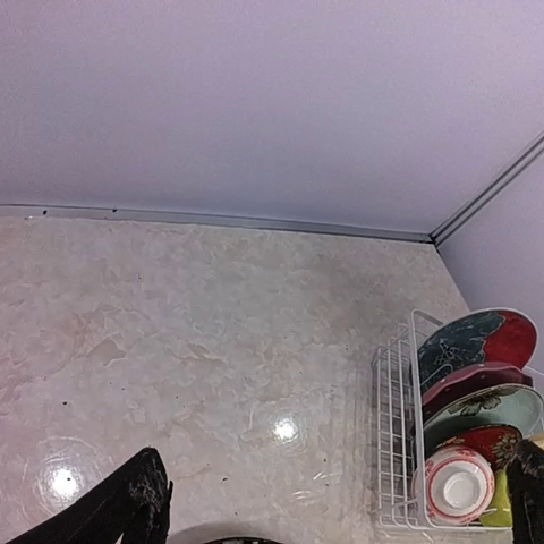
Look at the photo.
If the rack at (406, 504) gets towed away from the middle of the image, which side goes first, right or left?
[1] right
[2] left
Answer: 1
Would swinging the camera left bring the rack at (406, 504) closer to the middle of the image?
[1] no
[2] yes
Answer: 1
